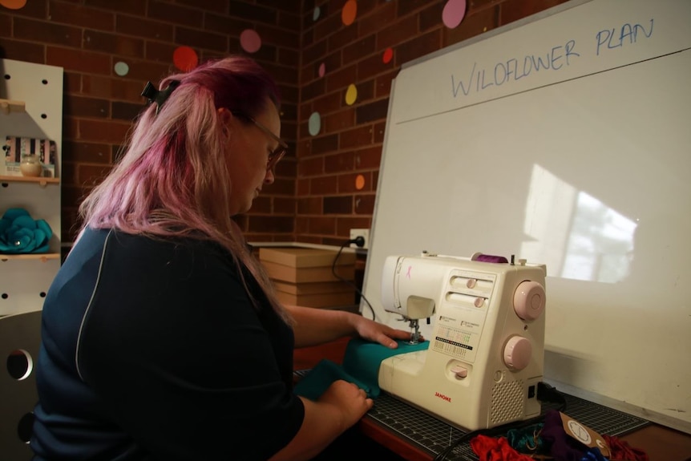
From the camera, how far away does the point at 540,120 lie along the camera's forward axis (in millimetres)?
1381

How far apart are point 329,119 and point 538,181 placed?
51.1 inches

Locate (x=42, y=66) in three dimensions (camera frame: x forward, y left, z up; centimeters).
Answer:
(205, 131, 71)

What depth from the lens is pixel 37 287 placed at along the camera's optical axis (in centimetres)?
207

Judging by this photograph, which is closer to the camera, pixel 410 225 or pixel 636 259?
pixel 636 259

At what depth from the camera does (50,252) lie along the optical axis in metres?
2.07

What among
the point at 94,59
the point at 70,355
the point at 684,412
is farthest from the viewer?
the point at 94,59

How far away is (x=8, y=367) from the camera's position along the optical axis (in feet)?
3.86

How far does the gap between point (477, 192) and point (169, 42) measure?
5.61 feet

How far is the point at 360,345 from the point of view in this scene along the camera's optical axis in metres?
1.23

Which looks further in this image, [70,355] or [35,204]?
[35,204]

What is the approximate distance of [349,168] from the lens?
2.25 metres

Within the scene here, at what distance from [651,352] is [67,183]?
7.52 feet

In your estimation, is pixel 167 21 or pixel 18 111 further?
pixel 167 21

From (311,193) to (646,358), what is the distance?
70.2 inches

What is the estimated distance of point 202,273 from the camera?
2.46 ft

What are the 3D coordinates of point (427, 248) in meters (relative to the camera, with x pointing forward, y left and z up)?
(1.70, -0.29, -0.07)

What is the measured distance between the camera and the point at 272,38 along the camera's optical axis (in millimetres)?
2613

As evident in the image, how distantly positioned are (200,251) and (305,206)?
1858mm

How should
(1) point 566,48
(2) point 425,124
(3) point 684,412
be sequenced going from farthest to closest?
(2) point 425,124
(1) point 566,48
(3) point 684,412

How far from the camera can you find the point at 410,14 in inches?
75.4

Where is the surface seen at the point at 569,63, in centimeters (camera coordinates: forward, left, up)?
(132, -62, 46)

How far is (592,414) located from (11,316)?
54.5 inches
